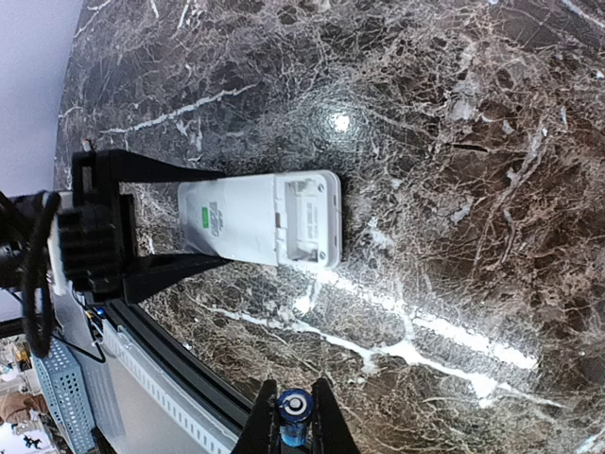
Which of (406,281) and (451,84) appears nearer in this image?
(451,84)

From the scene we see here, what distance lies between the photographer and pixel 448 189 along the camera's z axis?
0.484 feet

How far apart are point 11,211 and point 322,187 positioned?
206 mm

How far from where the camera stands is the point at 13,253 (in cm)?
16.3

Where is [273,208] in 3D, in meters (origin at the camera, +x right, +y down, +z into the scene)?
(-0.012, -0.011, 0.186)

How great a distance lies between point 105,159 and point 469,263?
211 mm

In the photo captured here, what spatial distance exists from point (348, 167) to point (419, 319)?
0.303 ft

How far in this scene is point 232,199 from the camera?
0.676ft

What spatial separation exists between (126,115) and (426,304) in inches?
13.73

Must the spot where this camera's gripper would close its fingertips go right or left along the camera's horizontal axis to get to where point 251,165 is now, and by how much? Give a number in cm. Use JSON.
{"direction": "left", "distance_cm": 2.9}

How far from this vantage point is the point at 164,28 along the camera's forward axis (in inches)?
10.61

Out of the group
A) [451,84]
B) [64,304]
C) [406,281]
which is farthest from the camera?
[64,304]

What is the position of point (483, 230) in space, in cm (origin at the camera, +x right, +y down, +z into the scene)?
(9.2, 0.1, 14.0)

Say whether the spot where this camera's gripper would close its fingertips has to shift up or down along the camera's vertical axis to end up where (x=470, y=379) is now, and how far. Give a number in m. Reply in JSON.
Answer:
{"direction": "down", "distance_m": 0.031}

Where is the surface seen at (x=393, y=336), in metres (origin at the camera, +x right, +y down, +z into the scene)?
(0.057, 0.061, 0.172)

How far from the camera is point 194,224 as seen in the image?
0.235 metres

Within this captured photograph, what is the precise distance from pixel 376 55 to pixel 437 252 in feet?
0.367

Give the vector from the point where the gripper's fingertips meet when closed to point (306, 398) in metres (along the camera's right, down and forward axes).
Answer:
(0.003, -0.005, -0.014)

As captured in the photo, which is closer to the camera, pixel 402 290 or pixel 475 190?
pixel 475 190

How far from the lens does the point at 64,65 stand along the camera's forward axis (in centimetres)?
47.4

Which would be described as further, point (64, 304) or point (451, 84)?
point (64, 304)

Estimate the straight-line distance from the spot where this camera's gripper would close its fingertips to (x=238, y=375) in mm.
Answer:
179

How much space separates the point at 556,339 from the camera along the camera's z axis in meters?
0.119

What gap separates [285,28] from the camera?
0.191m

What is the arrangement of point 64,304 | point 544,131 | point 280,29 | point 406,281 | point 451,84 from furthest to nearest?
point 64,304
point 280,29
point 406,281
point 451,84
point 544,131

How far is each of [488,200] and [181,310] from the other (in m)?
0.264

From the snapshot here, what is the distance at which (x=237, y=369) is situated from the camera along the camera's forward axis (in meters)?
0.250
